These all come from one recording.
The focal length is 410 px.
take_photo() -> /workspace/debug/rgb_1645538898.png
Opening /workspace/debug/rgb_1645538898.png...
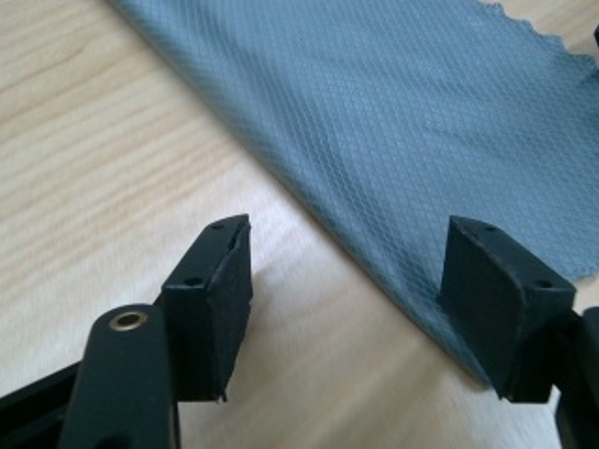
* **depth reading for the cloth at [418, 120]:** 5.3 inches
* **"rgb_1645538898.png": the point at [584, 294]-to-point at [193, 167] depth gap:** 0.8 inches
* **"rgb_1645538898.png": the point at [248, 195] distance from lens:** 4.8 inches
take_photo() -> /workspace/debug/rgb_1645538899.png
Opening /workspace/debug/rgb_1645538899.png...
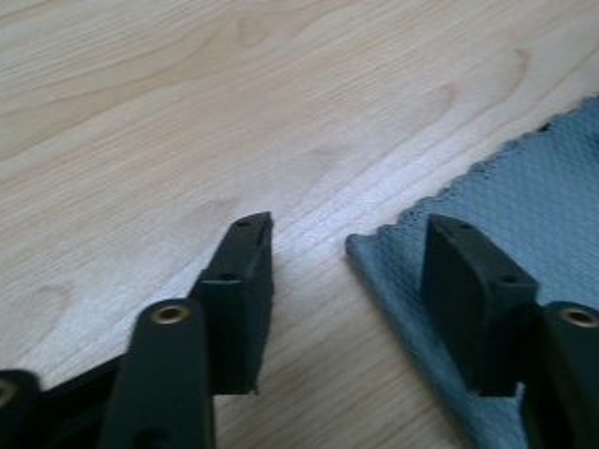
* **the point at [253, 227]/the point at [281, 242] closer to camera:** the point at [253, 227]
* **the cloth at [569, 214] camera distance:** 4.6 inches
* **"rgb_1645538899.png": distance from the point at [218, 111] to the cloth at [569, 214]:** 4.4 inches
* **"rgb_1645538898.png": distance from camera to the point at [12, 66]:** 6.0 inches
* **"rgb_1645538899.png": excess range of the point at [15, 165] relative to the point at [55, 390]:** 2.5 inches
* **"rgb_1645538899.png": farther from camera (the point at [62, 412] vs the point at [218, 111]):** the point at [218, 111]
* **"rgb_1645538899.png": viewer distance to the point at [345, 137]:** 5.1 inches
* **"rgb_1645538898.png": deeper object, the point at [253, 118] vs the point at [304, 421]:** the point at [253, 118]
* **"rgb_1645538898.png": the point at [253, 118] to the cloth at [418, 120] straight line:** 2.1 inches
